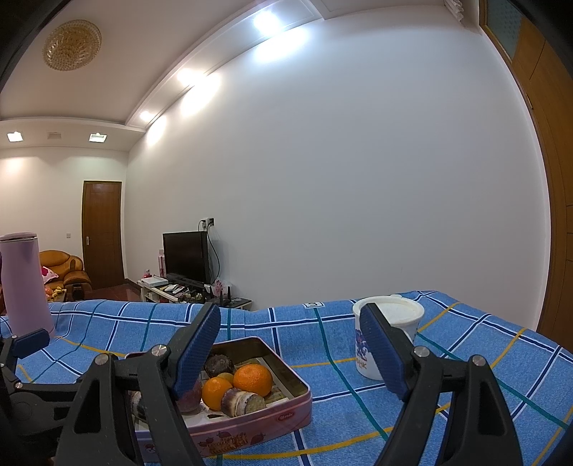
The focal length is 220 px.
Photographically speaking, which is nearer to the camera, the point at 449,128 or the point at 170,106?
the point at 449,128

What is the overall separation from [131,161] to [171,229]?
249.1 cm

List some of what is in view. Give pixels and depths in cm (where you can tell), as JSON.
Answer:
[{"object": "white wall", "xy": [358, 179], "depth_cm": 116.6}, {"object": "orange-brown sofa", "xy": [66, 270]}]

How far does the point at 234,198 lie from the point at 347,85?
3.959 feet

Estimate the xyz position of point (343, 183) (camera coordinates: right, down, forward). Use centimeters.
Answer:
(31.4, -37.2, 122.0)

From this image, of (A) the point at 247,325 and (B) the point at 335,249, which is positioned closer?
(A) the point at 247,325

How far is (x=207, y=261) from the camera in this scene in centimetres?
174.5

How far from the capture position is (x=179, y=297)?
1639mm

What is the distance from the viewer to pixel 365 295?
1.19 m

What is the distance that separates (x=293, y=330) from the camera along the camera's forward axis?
34.2cm

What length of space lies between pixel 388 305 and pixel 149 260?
3.27m

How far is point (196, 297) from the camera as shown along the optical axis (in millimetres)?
1587

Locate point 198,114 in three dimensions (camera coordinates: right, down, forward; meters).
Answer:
(-1.015, -1.474, 1.969)

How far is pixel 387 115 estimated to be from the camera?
40.02 inches

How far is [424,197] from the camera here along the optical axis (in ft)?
3.19

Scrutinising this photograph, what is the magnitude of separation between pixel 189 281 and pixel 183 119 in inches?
75.77

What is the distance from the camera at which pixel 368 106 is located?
1068mm

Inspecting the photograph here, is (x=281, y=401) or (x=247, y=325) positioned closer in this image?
(x=281, y=401)
